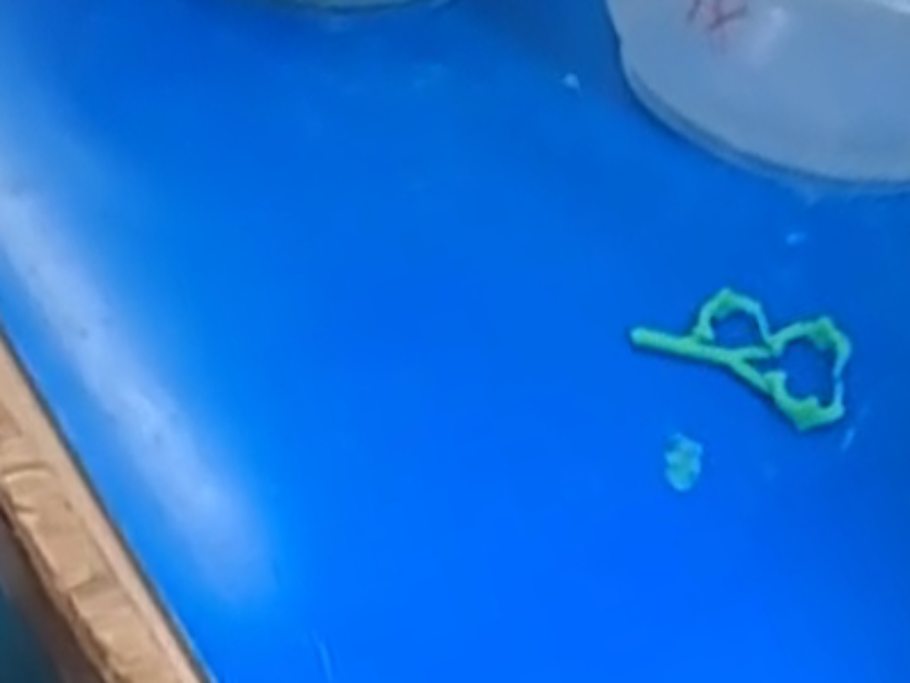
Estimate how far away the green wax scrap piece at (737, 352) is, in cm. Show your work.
Edges: (634, 327), (838, 427)
Real span ≈ 4.4 cm
Span in pixels = √((838 − 634)² + (427 − 327)²) = 227 px
Focal length ≈ 1750 px
Distance = focal length × real span / span in pixels = 1750 × 4.4 / 227 = 33.9 cm
